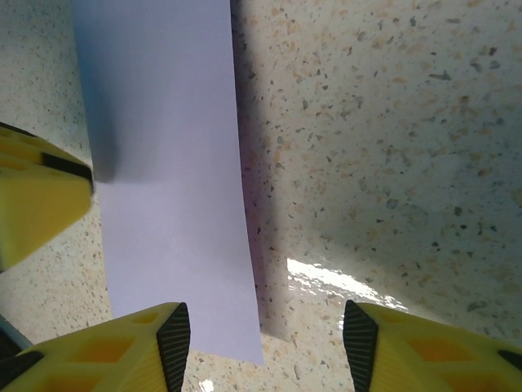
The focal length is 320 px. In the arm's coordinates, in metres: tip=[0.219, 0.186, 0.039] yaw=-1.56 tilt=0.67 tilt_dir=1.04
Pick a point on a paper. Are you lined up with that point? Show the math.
Paper: pixel (155, 59)
Spot straight below the gripper: (315, 281)
Gap right in the image: about -0.081 m
Gap up in the image: about 0.093 m
Image right, in the arm's axes = (cos(yaw), sin(yaw)) = (cos(-1.56), sin(-1.56)) = (0.011, -1.000)
Image up, in the arm's axes = (-sin(yaw), cos(yaw)) = (1.000, 0.011)
Move = gap right * image right + gap up * image up = -0.081 * (0.011, -1.000) + 0.093 * (1.000, 0.011) = (0.092, 0.082) m
Goal = tip + move = (0.219, 0.186) + (0.092, 0.082) = (0.311, 0.268) m
Length of the move = sqrt(0.092^2 + 0.082^2) = 0.123 m
Lined up (within 0.02 m)? 0.123 >= 0.02, so no
